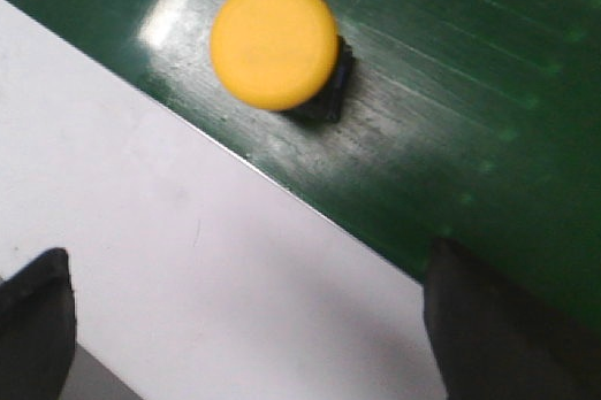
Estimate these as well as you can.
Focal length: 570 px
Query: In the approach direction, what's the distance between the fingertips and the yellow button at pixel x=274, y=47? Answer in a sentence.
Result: The yellow button at pixel x=274, y=47 lies ahead of the gripper tips, along the gripper axis, by 2.3 inches.
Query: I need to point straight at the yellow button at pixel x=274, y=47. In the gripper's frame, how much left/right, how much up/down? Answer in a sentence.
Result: Aligning the claw with the yellow button at pixel x=274, y=47 in the gripper frame takes 0.2 inches right and 1.5 inches up.
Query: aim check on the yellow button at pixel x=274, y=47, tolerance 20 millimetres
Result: No
